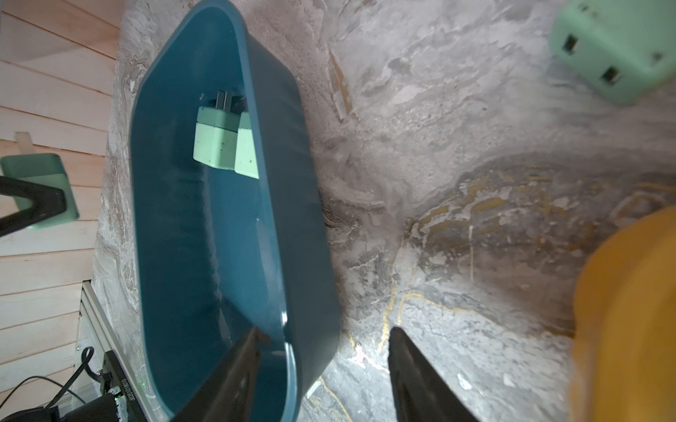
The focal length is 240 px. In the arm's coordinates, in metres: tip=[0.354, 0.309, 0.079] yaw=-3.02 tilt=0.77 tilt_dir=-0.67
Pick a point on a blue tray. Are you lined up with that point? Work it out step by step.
Blue tray: at (233, 248)
Spot straight below the gripper: (385, 301)
Gap right in the image ≈ -0.145 m
Gap up in the image ≈ 0.022 m
Image right, in the arm's axes = (cos(yaw), sin(yaw)) = (cos(-3.02), sin(-3.02)) = (-0.993, -0.121)
Image up, in the arm's axes = (-sin(yaw), cos(yaw)) = (0.121, -0.993)
Move = gap right · image right + gap up · image up = -0.145 · (-0.993, -0.121) + 0.022 · (0.121, -0.993) = (0.147, -0.004) m
New position = tip + move = (0.354, 0.309) + (0.147, -0.004) = (0.501, 0.305) m
Distance to move = √(0.147² + (-0.004)²) = 0.147 m
Lined up (within 0.02 m)? 0.147 ≥ 0.02, so no
